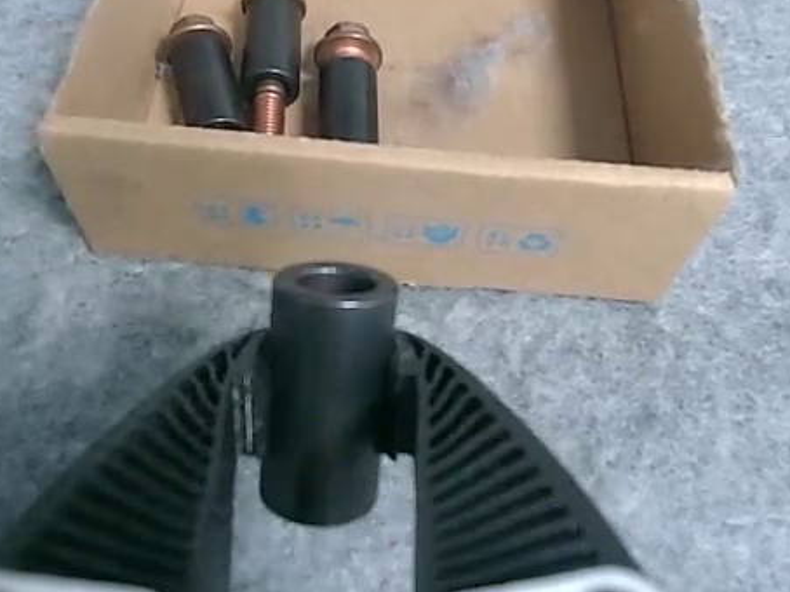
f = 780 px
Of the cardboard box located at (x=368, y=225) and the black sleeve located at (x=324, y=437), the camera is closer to the black sleeve.
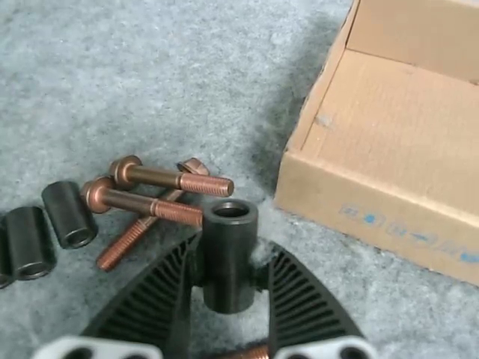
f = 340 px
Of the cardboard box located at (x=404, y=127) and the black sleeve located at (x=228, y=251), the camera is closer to the black sleeve.
